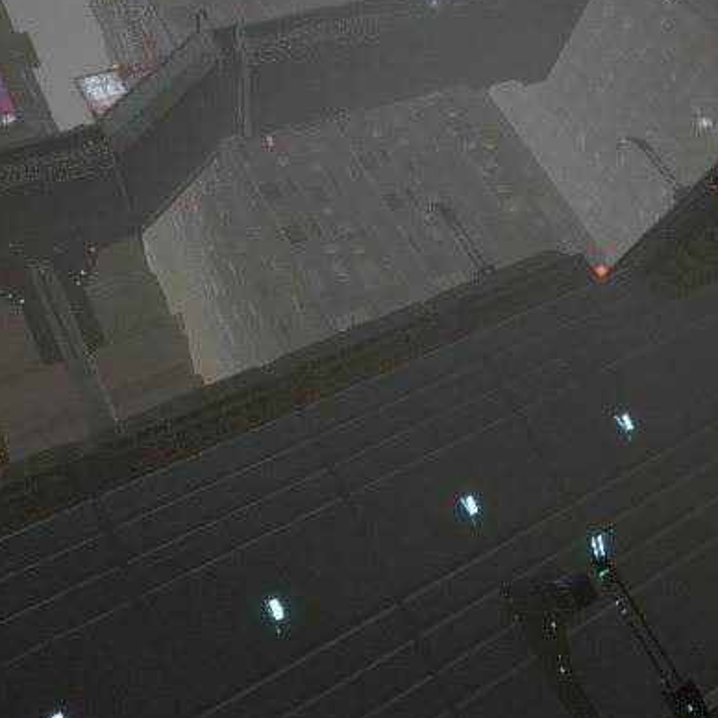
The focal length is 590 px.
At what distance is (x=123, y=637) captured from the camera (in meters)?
14.0

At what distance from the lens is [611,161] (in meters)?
70.5

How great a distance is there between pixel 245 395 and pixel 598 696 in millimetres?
12794

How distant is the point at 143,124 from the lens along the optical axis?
21851 mm

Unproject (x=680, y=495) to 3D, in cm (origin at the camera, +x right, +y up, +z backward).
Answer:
(978, -419, -1801)

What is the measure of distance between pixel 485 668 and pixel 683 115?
207 feet

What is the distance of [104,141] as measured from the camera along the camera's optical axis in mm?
20957

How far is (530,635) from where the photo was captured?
15258 mm

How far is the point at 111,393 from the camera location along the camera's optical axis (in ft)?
94.0

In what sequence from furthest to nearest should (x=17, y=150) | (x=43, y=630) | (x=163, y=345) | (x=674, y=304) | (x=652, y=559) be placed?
1. (x=163, y=345)
2. (x=674, y=304)
3. (x=17, y=150)
4. (x=652, y=559)
5. (x=43, y=630)

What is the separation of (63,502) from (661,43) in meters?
66.1

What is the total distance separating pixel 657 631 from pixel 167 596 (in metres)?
13.4

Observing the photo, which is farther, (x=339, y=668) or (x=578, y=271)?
(x=578, y=271)

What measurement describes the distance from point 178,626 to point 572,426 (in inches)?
505

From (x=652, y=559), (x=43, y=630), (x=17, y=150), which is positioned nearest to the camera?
(x=43, y=630)

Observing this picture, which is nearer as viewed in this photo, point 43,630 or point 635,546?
point 43,630

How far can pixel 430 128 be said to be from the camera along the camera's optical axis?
36664mm

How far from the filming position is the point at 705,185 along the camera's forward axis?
1788 cm

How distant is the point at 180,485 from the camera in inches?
619

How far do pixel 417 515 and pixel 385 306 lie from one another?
17.4 metres

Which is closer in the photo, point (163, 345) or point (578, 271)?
point (578, 271)

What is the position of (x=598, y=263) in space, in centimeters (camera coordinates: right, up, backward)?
(1432, 559, -3602)

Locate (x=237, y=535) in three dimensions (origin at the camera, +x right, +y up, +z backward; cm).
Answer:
(-322, -472, -1542)
